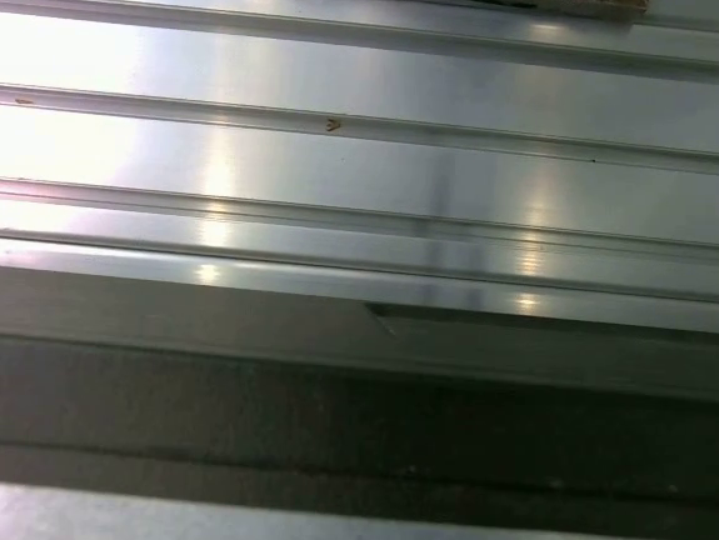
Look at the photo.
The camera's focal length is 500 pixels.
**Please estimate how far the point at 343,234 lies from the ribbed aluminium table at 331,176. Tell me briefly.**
26 millimetres or so.

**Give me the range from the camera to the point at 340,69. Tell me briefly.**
Its depth is about 216 millimetres.

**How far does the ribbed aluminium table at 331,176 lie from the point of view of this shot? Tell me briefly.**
I'd say 219 millimetres.

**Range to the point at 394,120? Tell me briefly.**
That's 218 millimetres.

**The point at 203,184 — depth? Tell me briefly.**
Close to 216 millimetres.

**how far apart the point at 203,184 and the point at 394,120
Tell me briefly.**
Just about 88 millimetres.

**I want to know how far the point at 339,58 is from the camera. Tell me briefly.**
Somewhere near 216 millimetres.

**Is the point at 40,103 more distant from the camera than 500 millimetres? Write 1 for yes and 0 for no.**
0

